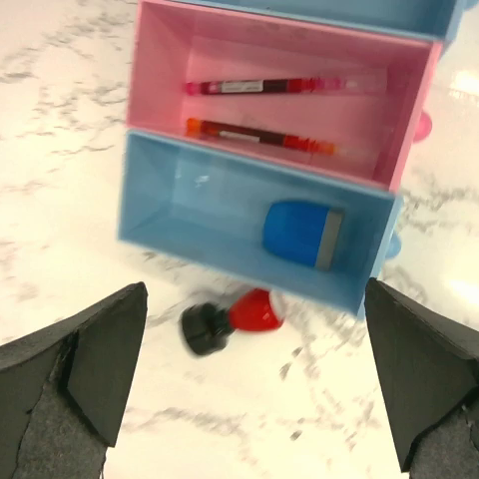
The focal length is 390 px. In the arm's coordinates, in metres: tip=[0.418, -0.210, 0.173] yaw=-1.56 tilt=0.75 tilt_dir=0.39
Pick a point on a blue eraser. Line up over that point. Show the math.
Blue eraser: pixel (301, 233)
Where the gripper would land: (318, 233)
Gap right in the picture: about -0.011 m
Gap up in the picture: about 0.000 m
Picture right, in the arm's axes = (cos(yaw), sin(yaw)) = (cos(-1.56), sin(-1.56)) = (0.011, -1.000)
Picture up, in the arm's axes = (-sin(yaw), cos(yaw)) = (1.000, 0.011)
Move = gap right * picture right + gap up * picture up = -0.011 * (0.011, -1.000) + 0.000 * (1.000, 0.011) = (0.000, 0.011) m
Goal = tip + move = (0.418, -0.210) + (0.000, 0.011) = (0.418, -0.199) m
Distance to move = sqrt(0.000^2 + 0.011^2) = 0.011 m
Lined up before the move (within 0.02 m)? 0.011 < 0.02, so yes
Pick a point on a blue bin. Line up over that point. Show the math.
Blue bin: pixel (194, 205)
Where the gripper would land: (318, 233)
Gap right in the picture: about -0.104 m
Gap up in the picture: about 0.015 m
Picture right, in the arm's axes = (cos(yaw), sin(yaw)) = (cos(-1.56), sin(-1.56)) = (0.011, -1.000)
Picture up, in the arm's axes = (-sin(yaw), cos(yaw)) = (1.000, 0.011)
Move = gap right * picture right + gap up * picture up = -0.104 * (0.011, -1.000) + 0.015 * (1.000, 0.011) = (0.014, 0.104) m
Goal = tip + move = (0.418, -0.210) + (0.014, 0.104) = (0.432, -0.106) m
Distance to move = sqrt(0.014^2 + 0.104^2) = 0.105 m
Lined up before the move (within 0.02 m)? 0.105 >= 0.02, so no
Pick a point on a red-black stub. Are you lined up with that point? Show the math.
Red-black stub: pixel (234, 321)
Where the gripper would land: (318, 233)
Gap right in the picture: about -0.062 m
Gap up in the picture: about -0.071 m
Picture right, in the arm's axes = (cos(yaw), sin(yaw)) = (cos(-1.56), sin(-1.56)) = (0.011, -1.000)
Picture up, in the arm's axes = (-sin(yaw), cos(yaw)) = (1.000, 0.011)
Move = gap right * picture right + gap up * picture up = -0.062 * (0.011, -1.000) + (-0.071) * (1.000, 0.011) = (-0.072, 0.061) m
Goal = tip + move = (0.418, -0.210) + (-0.072, 0.061) = (0.346, -0.149) m
Distance to move = sqrt((-0.072)^2 + 0.061^2) = 0.094 m
Lined up (within 0.02 m)? 0.094 >= 0.02, so no
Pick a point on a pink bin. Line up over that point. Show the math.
Pink bin: pixel (165, 59)
Where the gripper would land: (318, 233)
Gap right in the picture: about -0.103 m
Gap up in the picture: about 0.117 m
Picture right, in the arm's axes = (cos(yaw), sin(yaw)) = (cos(-1.56), sin(-1.56)) = (0.011, -1.000)
Picture up, in the arm's axes = (-sin(yaw), cos(yaw)) = (1.000, 0.011)
Move = gap right * picture right + gap up * picture up = -0.103 * (0.011, -1.000) + 0.117 * (1.000, 0.011) = (0.116, 0.104) m
Goal = tip + move = (0.418, -0.210) + (0.116, 0.104) = (0.534, -0.106) m
Distance to move = sqrt(0.116^2 + 0.104^2) = 0.156 m
Lined up before the move (within 0.02 m)? 0.156 >= 0.02, so no
